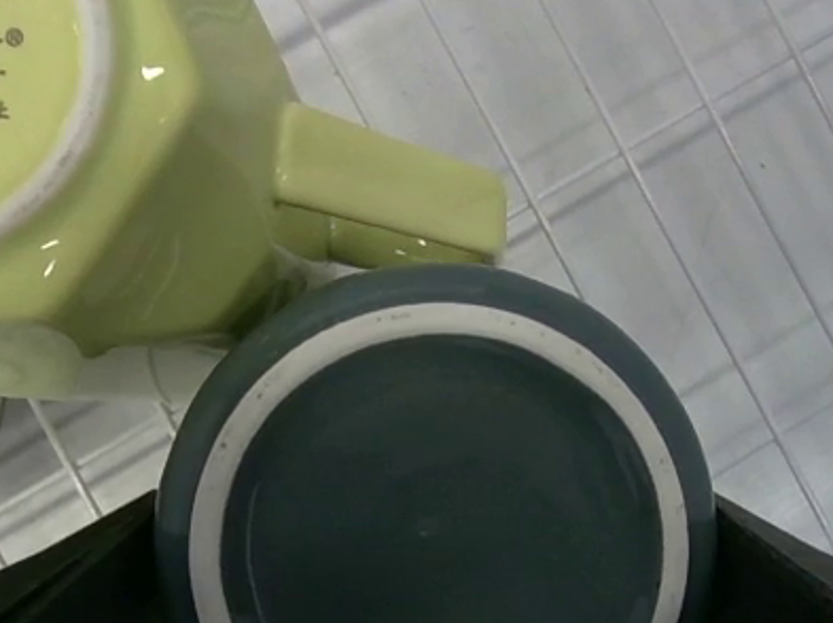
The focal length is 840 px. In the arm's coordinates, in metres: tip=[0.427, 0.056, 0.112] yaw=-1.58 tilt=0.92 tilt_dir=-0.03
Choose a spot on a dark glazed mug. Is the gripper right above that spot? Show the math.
Dark glazed mug: pixel (437, 499)
Where the gripper would land: (430, 494)
Offset right in the picture ≈ 0.000 m
Offset up in the picture ≈ 0.002 m
Picture right, in the arm's axes = (cos(yaw), sin(yaw)) = (cos(-1.58), sin(-1.58)) = (-0.009, -1.000)
Picture up, in the arm's axes = (-sin(yaw), cos(yaw)) = (1.000, -0.009)
Move = offset right × picture right + offset up × picture up = 0.000 × (-0.009, -1.000) + 0.002 × (1.000, -0.009) = (0.002, 0.000) m
Target = tip + move = (0.427, 0.056) + (0.002, 0.000) = (0.429, 0.056) m
Length of the move = √(0.002² + 0.000²) = 0.002 m
Lined up (within 0.02 m)? 0.002 < 0.02, so yes
